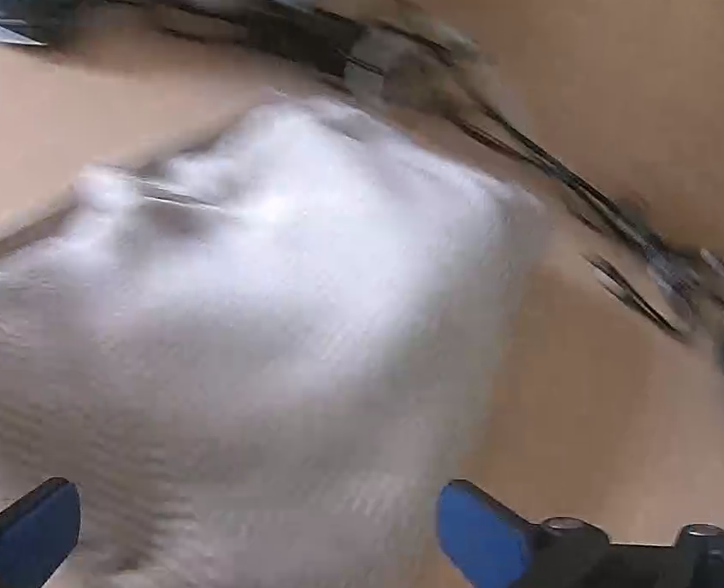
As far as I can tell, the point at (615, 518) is 28 cm from the camera.
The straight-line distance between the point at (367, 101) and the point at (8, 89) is 28 cm.
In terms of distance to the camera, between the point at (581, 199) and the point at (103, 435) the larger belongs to the point at (581, 199).
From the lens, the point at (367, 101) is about 52 cm away.
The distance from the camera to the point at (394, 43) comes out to 52 cm.
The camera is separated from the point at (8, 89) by 36 cm.
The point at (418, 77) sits 52 cm from the camera.
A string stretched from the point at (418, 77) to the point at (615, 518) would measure 38 cm.
